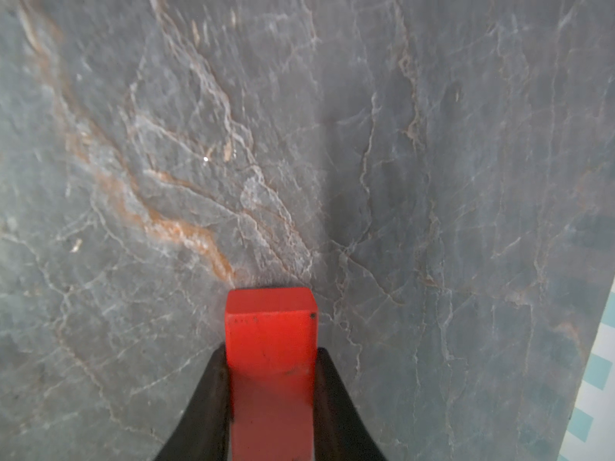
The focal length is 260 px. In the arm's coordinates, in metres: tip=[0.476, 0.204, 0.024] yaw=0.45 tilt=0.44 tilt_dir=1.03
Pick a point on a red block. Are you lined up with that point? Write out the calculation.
Red block: pixel (271, 319)
Spot straight below the gripper: (273, 370)
Error right in the image ≈ -0.004 m
Error up in the image ≈ 0.025 m
Image right, in the arm's axes = (cos(yaw), sin(yaw)) = (cos(0.45), sin(0.45)) = (0.900, 0.435)
Image up, in the arm's axes = (-sin(yaw), cos(yaw)) = (-0.435, 0.900)
Move = error right × image right + error up × image up = -0.004 × (0.900, 0.435) + 0.025 × (-0.435, 0.900) = (-0.014, 0.021) m
New position = tip + move = (0.476, 0.204) + (-0.014, 0.021) = (0.462, 0.225) m
Length of the move = √((-0.014)² + 0.021²) = 0.025 m
Lined up (within 0.02 m)? 0.025 ≥ 0.02, so no
